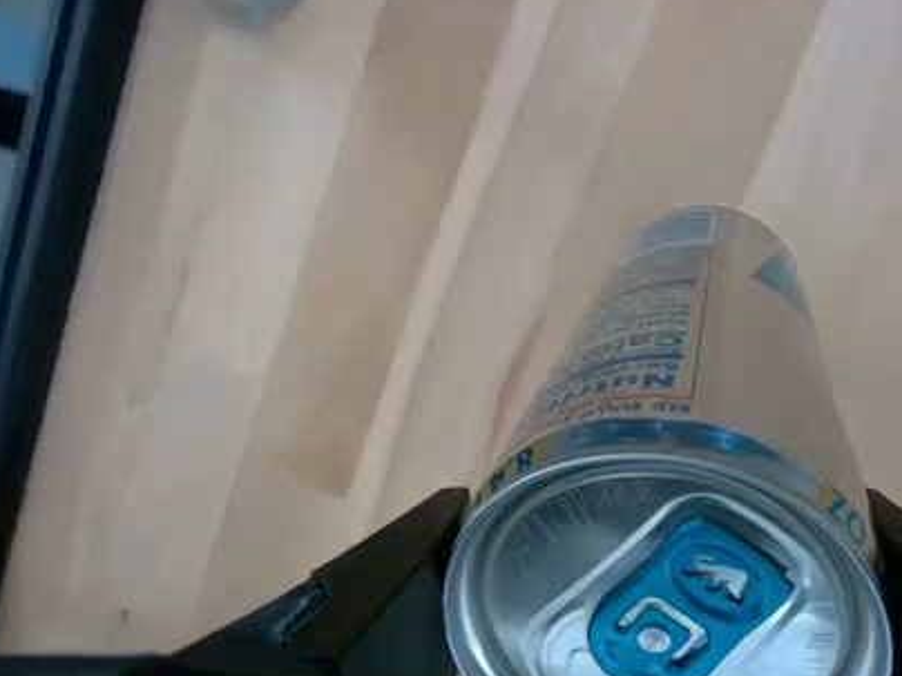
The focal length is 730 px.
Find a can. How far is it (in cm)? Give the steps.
Location: (668, 628)
Edges: (461, 537), (858, 479)
Span in the image = √((858 - 461)² + (537 - 479)²) = 401 px
Physical span ≈ 4.6 cm
Depth = focal length · physical span / span in the image = 730 · 4.6 / 401 = 8.4 cm
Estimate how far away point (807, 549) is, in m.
0.077
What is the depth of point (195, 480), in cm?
29.0
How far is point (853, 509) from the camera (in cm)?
7.8
